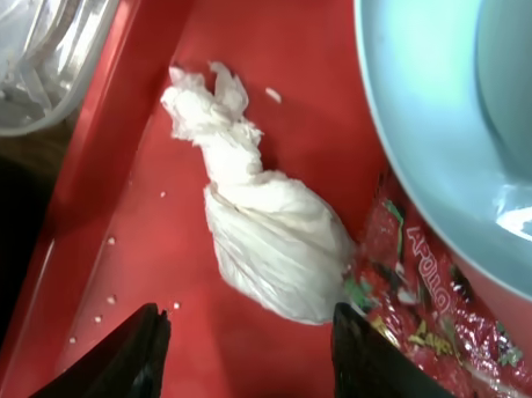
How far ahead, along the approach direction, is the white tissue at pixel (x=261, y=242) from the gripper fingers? Approx. 1.9 cm
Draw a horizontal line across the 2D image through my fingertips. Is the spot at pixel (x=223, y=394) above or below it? Below
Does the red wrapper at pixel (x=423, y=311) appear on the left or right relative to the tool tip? Right
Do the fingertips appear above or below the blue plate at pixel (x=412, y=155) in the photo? Below
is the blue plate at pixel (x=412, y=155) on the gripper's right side Yes
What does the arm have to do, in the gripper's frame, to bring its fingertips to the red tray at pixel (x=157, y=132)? Left 2.8 cm, then up 3.7 cm, then forward 4.2 cm
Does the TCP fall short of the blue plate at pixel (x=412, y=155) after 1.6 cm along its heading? Yes
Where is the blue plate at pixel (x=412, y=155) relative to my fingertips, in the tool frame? Right 4.8 cm, then up 3.3 cm, then forward 3.2 cm
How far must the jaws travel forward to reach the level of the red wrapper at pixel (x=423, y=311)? Approx. 1.6 cm
